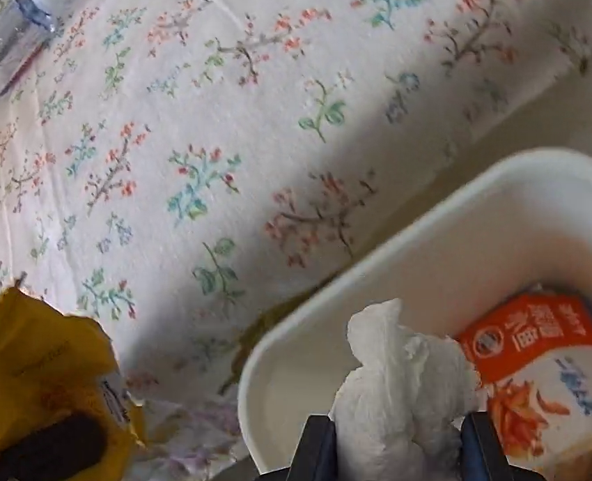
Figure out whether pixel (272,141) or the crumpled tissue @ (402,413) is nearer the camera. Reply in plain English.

The crumpled tissue @ (402,413) is closer to the camera.

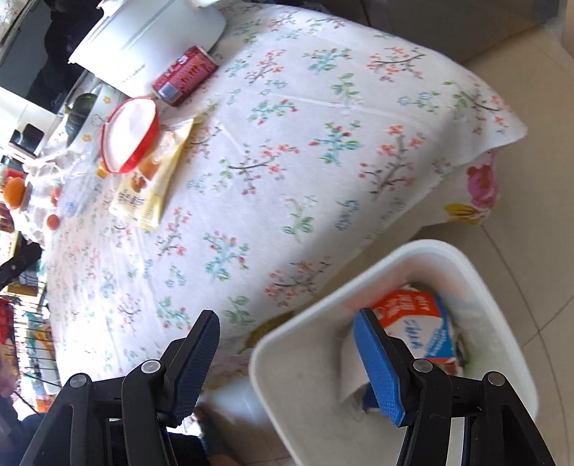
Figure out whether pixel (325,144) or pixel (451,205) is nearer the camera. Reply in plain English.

Pixel (325,144) is closer to the camera.

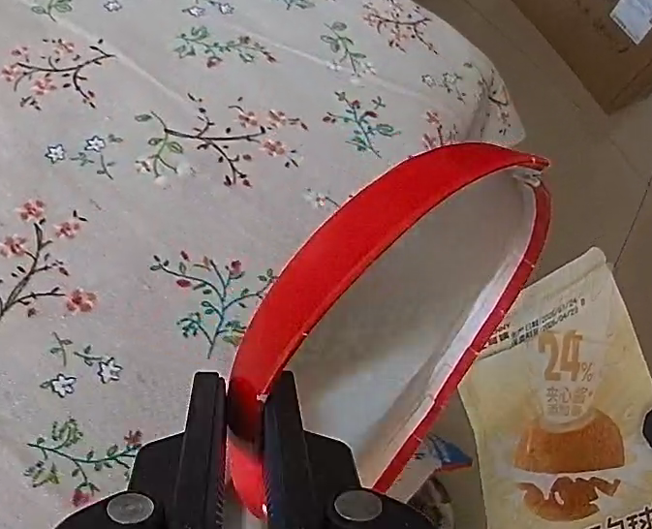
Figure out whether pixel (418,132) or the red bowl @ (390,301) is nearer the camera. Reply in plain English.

The red bowl @ (390,301) is closer to the camera.

